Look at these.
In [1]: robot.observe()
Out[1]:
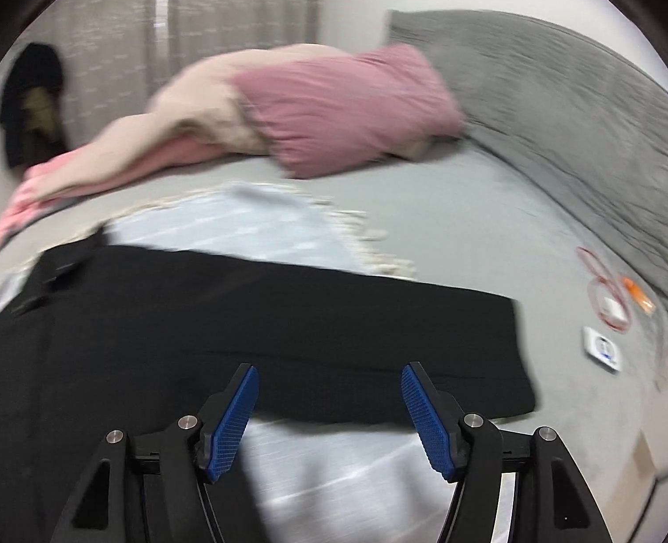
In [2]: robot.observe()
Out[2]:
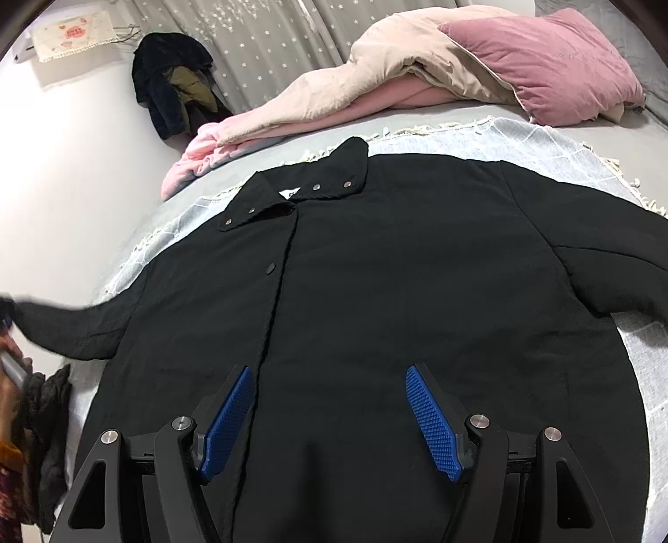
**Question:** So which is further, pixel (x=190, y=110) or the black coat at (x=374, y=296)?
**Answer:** Pixel (x=190, y=110).

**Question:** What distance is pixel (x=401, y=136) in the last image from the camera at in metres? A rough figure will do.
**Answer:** Approx. 0.46 m.

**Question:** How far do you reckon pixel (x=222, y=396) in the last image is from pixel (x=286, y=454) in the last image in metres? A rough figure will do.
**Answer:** Approx. 0.10 m.

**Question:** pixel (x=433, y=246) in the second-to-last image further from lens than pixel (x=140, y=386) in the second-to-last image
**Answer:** Yes.

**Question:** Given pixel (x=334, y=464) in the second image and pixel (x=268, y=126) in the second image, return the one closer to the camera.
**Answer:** Pixel (x=334, y=464) in the second image.

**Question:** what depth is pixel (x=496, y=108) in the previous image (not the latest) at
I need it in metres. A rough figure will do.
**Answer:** Approx. 0.74 m.

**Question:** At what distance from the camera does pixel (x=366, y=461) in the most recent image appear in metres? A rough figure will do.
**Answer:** Approx. 0.13 m.

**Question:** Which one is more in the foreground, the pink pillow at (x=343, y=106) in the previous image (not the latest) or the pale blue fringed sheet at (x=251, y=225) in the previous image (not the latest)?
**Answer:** The pale blue fringed sheet.

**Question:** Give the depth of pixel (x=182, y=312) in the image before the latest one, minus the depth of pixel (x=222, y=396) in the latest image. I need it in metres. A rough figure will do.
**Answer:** 0.18 m.

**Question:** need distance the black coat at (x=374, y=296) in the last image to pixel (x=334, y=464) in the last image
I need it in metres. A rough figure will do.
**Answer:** Approx. 0.13 m.

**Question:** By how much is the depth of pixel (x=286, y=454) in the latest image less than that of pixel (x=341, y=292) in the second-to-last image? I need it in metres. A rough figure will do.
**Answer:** 0.17 m.

